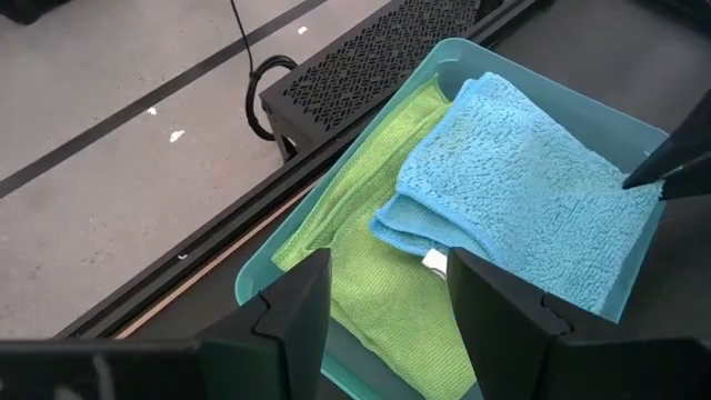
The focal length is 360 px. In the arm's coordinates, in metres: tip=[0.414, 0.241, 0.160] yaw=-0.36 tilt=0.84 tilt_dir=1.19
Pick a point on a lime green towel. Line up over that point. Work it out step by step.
Lime green towel: pixel (367, 267)
Going straight down, the gripper lands at: (372, 334)
Gap right in the image ≈ -0.003 m
Gap up in the image ≈ 0.037 m
Image right, in the arm's axes = (cos(yaw), sin(yaw)) = (cos(-0.36), sin(-0.36)) = (0.936, -0.352)
Image up, in the arm's axes = (-sin(yaw), cos(yaw)) = (0.352, 0.936)
Move = gap right · image right + gap up · image up = -0.003 · (0.936, -0.352) + 0.037 · (0.352, 0.936) = (0.010, 0.036) m
Goal = tip + move = (0.414, 0.241) + (0.010, 0.036) = (0.424, 0.277) m
Length of the move = √(0.010² + 0.036²) = 0.037 m
Already lined up (within 0.02 m)? 0.037 ≥ 0.02, so no
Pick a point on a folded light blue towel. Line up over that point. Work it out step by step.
Folded light blue towel: pixel (533, 200)
Going straight down, the gripper lands at: (372, 334)
Gap right in the image ≈ 0.102 m
Gap up in the image ≈ 0.073 m
Image right, in the arm's axes = (cos(yaw), sin(yaw)) = (cos(-0.36), sin(-0.36)) = (0.936, -0.352)
Image up, in the arm's axes = (-sin(yaw), cos(yaw)) = (0.352, 0.936)
Move = gap right · image right + gap up · image up = 0.102 · (0.936, -0.352) + 0.073 · (0.352, 0.936) = (0.121, 0.032) m
Goal = tip + move = (0.414, 0.241) + (0.121, 0.032) = (0.535, 0.273) m
Length of the move = √(0.121² + 0.032²) = 0.125 m
Already lined up (within 0.02 m)? 0.125 ≥ 0.02, so no
